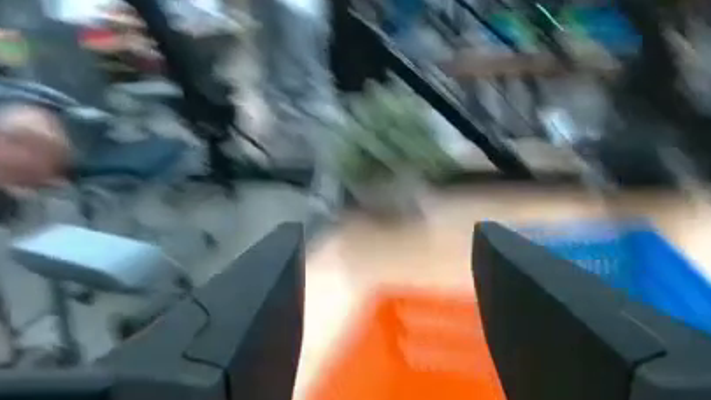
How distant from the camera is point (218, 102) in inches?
30.51

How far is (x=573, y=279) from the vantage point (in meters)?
0.082

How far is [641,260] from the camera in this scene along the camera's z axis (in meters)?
0.449

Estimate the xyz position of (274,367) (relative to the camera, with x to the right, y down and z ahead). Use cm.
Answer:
(-1.1, 2.2, 7.7)

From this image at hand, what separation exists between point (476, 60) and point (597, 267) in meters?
1.642

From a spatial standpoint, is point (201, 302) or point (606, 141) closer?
point (201, 302)

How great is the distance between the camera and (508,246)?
9.4 centimetres

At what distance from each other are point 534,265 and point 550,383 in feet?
0.054

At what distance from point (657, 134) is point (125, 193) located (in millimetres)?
1926

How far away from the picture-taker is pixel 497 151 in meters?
0.680

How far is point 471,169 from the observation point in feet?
2.303

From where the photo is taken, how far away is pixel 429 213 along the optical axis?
635 millimetres

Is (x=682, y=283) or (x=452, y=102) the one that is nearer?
(x=682, y=283)

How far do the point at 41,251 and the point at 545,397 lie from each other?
81.6cm

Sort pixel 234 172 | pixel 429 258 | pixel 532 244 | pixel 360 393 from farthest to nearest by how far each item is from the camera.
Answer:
pixel 234 172 > pixel 429 258 > pixel 360 393 > pixel 532 244

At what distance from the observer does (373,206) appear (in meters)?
0.638

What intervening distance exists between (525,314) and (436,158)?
53.0cm

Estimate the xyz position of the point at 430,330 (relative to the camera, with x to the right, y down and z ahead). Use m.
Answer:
(0.050, 0.086, 0.389)

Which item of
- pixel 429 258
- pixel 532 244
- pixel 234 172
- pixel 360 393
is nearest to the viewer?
pixel 532 244

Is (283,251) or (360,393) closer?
(283,251)

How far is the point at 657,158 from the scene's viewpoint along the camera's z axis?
2.024 feet

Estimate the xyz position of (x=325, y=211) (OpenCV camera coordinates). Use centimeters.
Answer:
(-3.5, 1.2, 66.3)
